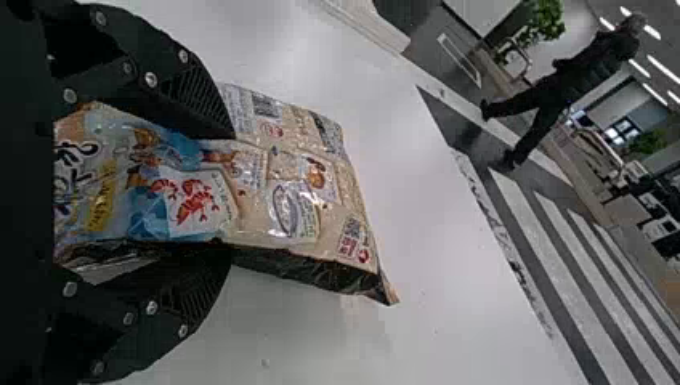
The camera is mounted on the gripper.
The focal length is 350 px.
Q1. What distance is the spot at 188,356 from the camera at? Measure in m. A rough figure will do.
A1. roughly 0.18 m

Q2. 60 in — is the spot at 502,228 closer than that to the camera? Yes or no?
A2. no

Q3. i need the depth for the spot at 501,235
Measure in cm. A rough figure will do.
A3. roughly 257 cm

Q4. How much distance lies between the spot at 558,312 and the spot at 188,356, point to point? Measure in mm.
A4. roughly 2818 mm

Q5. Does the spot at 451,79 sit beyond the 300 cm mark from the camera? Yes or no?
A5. yes

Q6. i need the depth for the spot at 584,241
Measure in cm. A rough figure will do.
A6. roughly 400 cm

